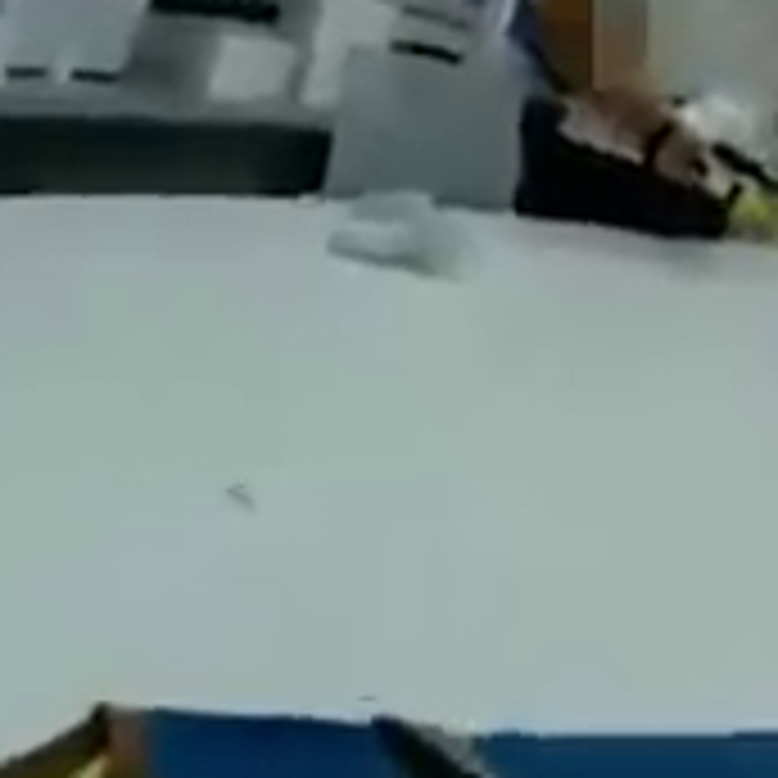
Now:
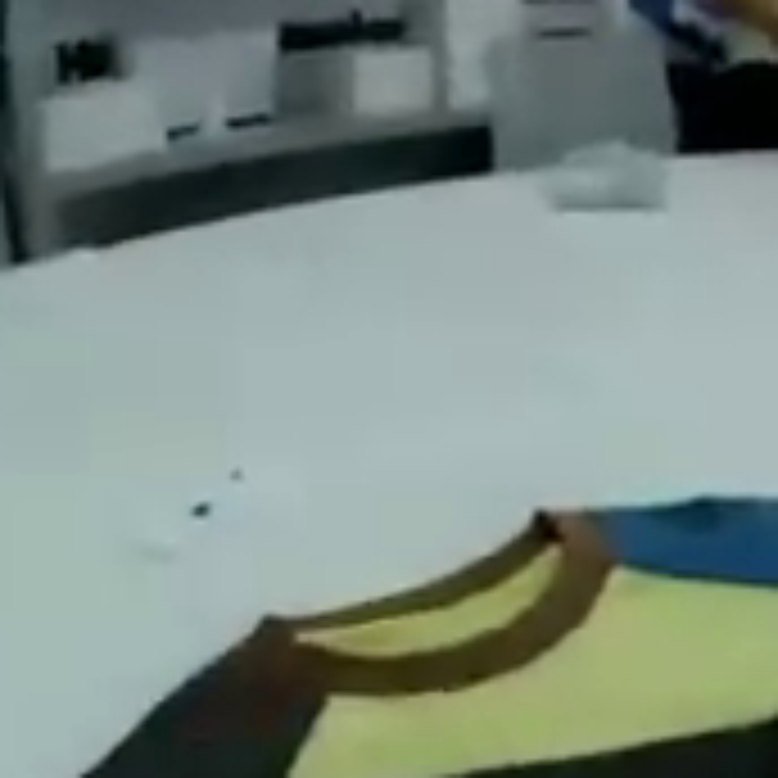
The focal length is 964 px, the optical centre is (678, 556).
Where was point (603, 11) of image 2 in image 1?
[480, 37]
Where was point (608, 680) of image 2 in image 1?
out of view
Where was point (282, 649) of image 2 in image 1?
out of view
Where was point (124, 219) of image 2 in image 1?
out of view
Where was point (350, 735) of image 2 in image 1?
out of view
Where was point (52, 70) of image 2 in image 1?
out of view
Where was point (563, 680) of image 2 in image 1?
out of view
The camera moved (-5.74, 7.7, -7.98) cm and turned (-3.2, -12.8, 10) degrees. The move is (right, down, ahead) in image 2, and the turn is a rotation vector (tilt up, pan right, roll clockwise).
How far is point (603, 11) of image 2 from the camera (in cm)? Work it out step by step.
Match in image 1: (480, 37)
Lens distortion: too large to triangulate
Estimated depth ≈ 224.7 cm
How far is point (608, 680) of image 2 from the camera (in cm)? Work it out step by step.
Match in image 1: out of view, so can't triangulate
Estimated depth ≈ 30.6 cm
